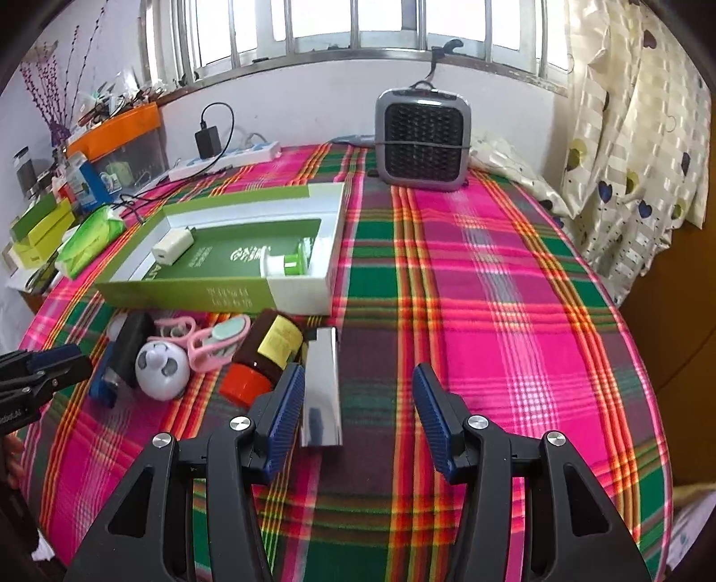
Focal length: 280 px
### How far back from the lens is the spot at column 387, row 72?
0.416 meters

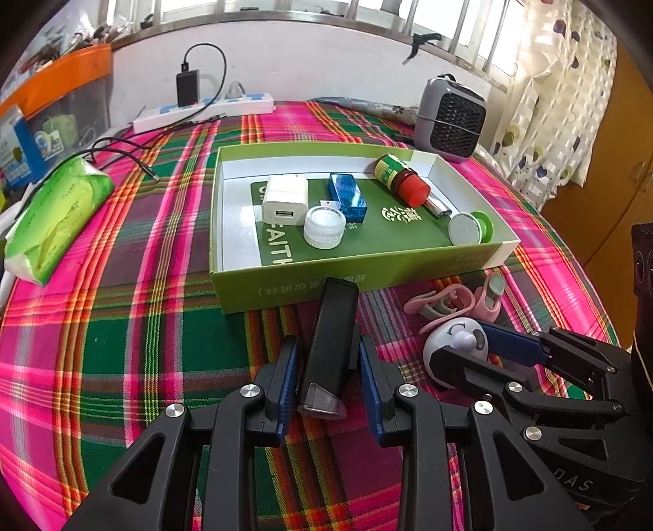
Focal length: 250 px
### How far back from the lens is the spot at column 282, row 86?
0.421 meters

